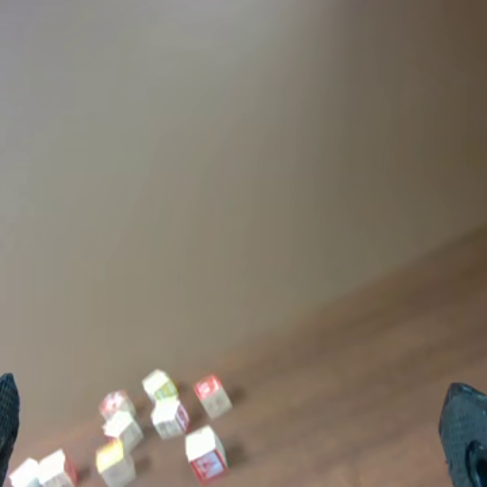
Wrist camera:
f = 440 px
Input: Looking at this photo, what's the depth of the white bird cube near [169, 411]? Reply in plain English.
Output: The white bird cube near [169, 411] sits about 51.0cm away.
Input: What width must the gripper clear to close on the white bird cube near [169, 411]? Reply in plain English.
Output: 4.0cm wide.
